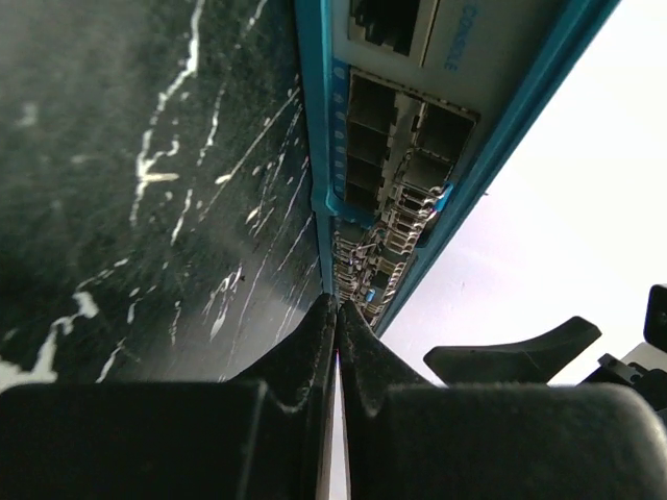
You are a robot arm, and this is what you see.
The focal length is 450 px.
[request] Determine whether the point at column 532, row 216 is positioned farther from the camera than the point at column 289, row 58. (yes/no)
[reply] Yes.
[request] Determine whether the point at column 195, row 27 is positioned farther from the camera than the point at column 578, row 153. (yes/no)
[reply] No.
[request] Determine whether the point at column 336, row 86 is positioned farther from the camera than the point at column 429, row 355. (yes/no)
[reply] No.
[request] depth from camera for the point at column 583, row 170
Measure in millimeters. Digits only.
[reply] 735
[request] Tell me the distance between the point at column 578, row 153 and the point at column 336, row 86. Measure in millimeters. Digits only.
[reply] 744
